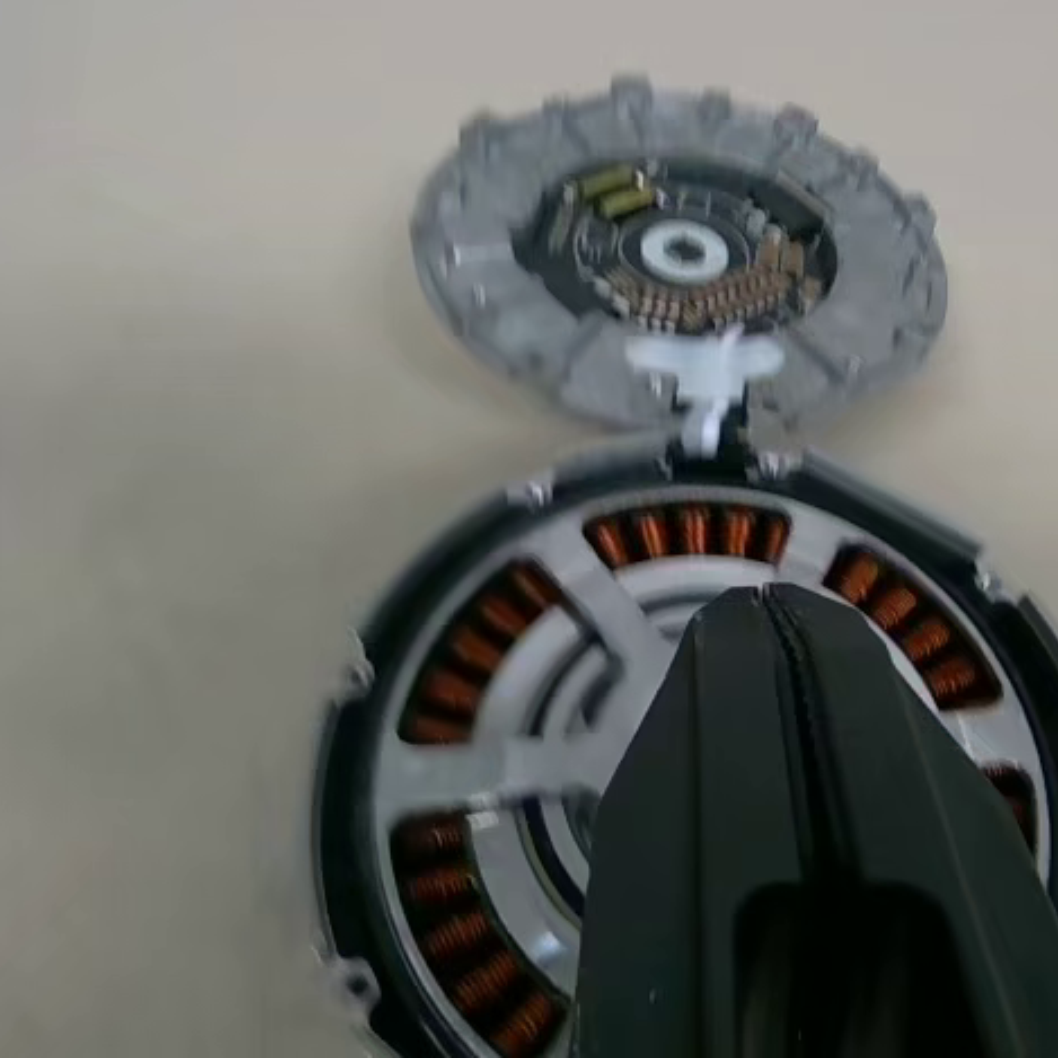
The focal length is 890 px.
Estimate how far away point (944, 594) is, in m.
0.124
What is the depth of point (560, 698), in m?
0.114
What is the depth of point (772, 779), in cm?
6.4
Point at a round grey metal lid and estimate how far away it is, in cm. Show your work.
Position in the image: (607, 224)
Opposite edges: (413, 251), (939, 251)
Size in pixels = 939 - 413 = 526 px
Physical size ~ 9.5 cm
Distance = focal length * physical size / size in pixels = 890 * 9.5 / 526 = 16.1 cm
